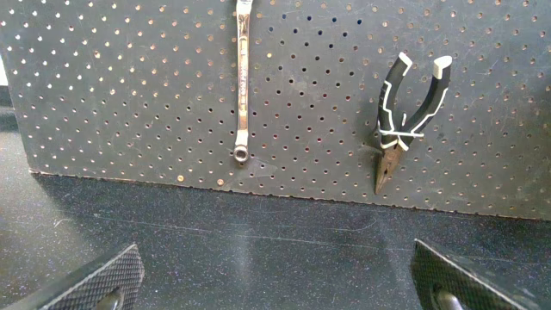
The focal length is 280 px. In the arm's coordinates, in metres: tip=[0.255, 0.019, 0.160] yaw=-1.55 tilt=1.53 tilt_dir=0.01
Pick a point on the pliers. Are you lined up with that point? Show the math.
Pliers: at (399, 133)
Going straight down, the gripper lands: below the image
Gap right in the image ≈ 0.123 m
Gap up in the image ≈ 0.198 m
Image right, in the arm's axes = (cos(yaw), sin(yaw)) = (cos(-1.55), sin(-1.55)) = (0.021, -1.000)
Image up, in the arm's axes = (-sin(yaw), cos(yaw)) = (1.000, 0.021)
Move = gap right × image right + gap up × image up = 0.123 × (0.021, -1.000) + 0.198 × (1.000, 0.021) = (0.201, -0.119) m
New position = tip + move = (0.255, 0.019) + (0.201, -0.119) = (0.456, -0.100) m
Length of the move = √(0.201² + (-0.119)²) = 0.234 m
Lined up (within 0.02 m)? 0.234 ≥ 0.02, so no
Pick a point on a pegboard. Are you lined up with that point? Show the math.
Pegboard: at (121, 69)
Going straight down, the gripper lands: below the image
Gap right in the image ≈ -0.185 m
Gap up in the image ≈ 0.248 m
Image right, in the arm's axes = (cos(yaw), sin(yaw)) = (cos(-1.55), sin(-1.55)) = (0.021, -1.000)
Image up, in the arm's axes = (-sin(yaw), cos(yaw)) = (1.000, 0.021)
Move = gap right × image right + gap up × image up = -0.185 × (0.021, -1.000) + 0.248 × (1.000, 0.021) = (0.244, 0.190) m
New position = tip + move = (0.255, 0.019) + (0.244, 0.190) = (0.499, 0.209) m
Length of the move = √(0.244² + 0.190²) = 0.309 m
Lined up (within 0.02 m)? 0.309 ≥ 0.02, so no
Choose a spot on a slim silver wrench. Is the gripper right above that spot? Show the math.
Slim silver wrench: at (242, 30)
Going straight down, the gripper lands: below the image
Gap right in the image ≈ -0.046 m
Gap up in the image ≈ 0.240 m
Image right, in the arm's axes = (cos(yaw), sin(yaw)) = (cos(-1.55), sin(-1.55)) = (0.021, -1.000)
Image up, in the arm's axes = (-sin(yaw), cos(yaw)) = (1.000, 0.021)
Move = gap right × image right + gap up × image up = -0.046 × (0.021, -1.000) + 0.240 × (1.000, 0.021) = (0.239, 0.051) m
New position = tip + move = (0.255, 0.019) + (0.239, 0.051) = (0.494, 0.070) m
Length of the move = √(0.239² + 0.051²) = 0.244 m
Lined up (within 0.02 m)? 0.244 ≥ 0.02, so no
